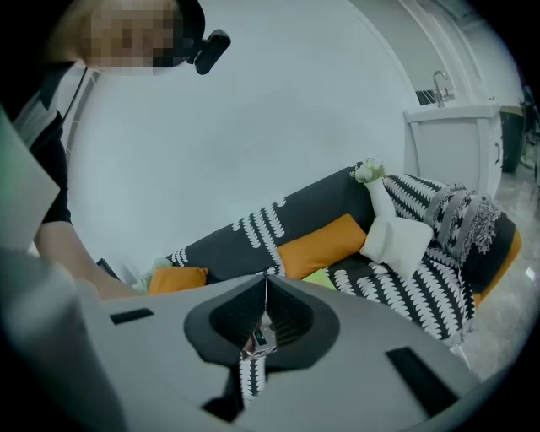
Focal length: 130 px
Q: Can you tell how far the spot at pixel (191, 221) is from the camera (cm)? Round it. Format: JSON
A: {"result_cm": 70}
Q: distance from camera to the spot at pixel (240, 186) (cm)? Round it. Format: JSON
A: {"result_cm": 62}
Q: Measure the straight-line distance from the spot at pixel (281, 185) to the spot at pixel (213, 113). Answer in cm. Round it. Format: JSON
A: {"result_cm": 49}
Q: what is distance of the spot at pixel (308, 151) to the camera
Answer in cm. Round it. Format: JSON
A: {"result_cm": 55}
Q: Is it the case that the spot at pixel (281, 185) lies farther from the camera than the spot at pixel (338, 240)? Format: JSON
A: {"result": true}
